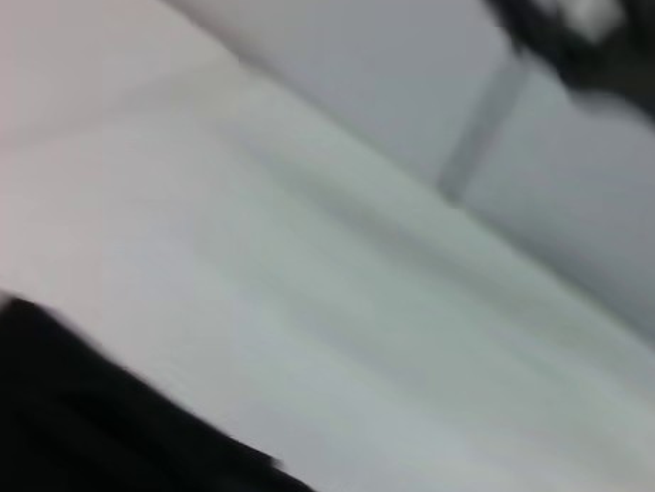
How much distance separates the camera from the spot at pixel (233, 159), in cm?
About 60.4 centimeters.

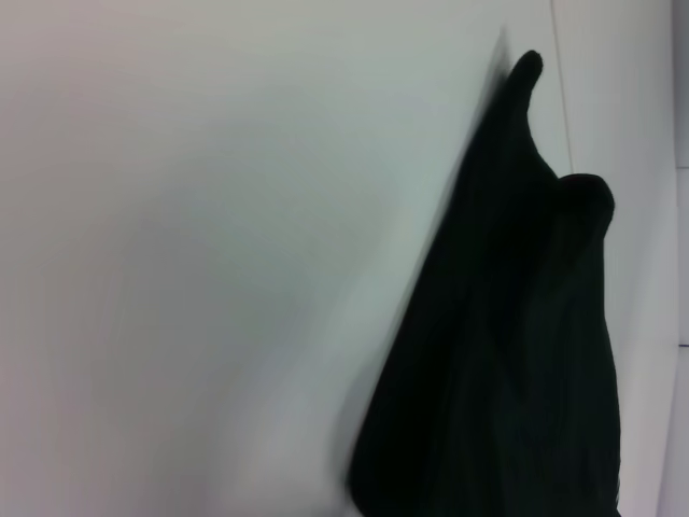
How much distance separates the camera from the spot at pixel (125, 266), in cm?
About 11.5 centimeters.

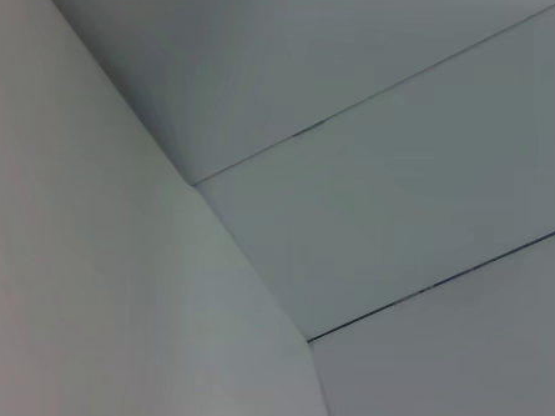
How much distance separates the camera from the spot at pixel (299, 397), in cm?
About 103.5 centimeters.

